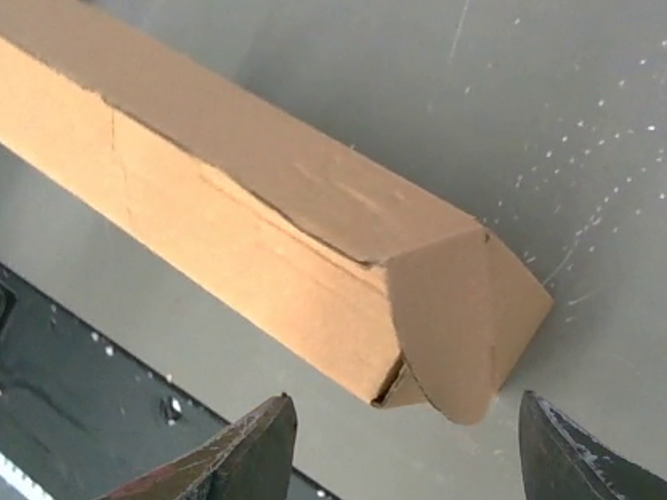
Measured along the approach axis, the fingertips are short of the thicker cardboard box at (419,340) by 0.6 cm.
